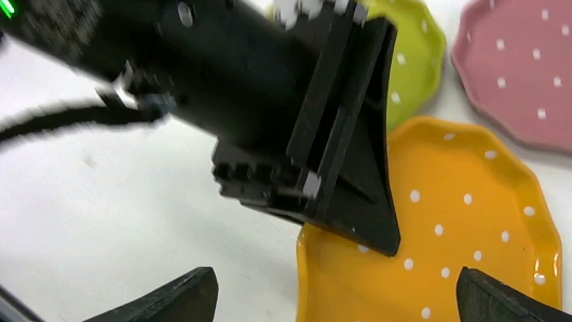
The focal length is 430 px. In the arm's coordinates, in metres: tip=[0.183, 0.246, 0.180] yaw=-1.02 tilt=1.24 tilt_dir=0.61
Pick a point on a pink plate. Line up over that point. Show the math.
Pink plate: pixel (567, 54)
Spot straight below the gripper: (364, 313)
Error right in the image: about 0.167 m
Error up in the image: about 0.225 m
Image right, in the arm's axes = (cos(yaw), sin(yaw)) = (cos(-1.02), sin(-1.02)) = (0.523, -0.852)
Image up, in the arm's axes = (-sin(yaw), cos(yaw)) = (0.852, 0.523)
Move = error right * image right + error up * image up = 0.167 * (0.523, -0.852) + 0.225 * (0.852, 0.523) = (0.279, -0.025) m
Target = tip + move = (0.183, 0.246) + (0.279, -0.025) = (0.462, 0.221) m
Distance to move = sqrt(0.279^2 + (-0.025)^2) = 0.280 m
Lined up already (within 0.02 m)? 0.280 >= 0.02, so no
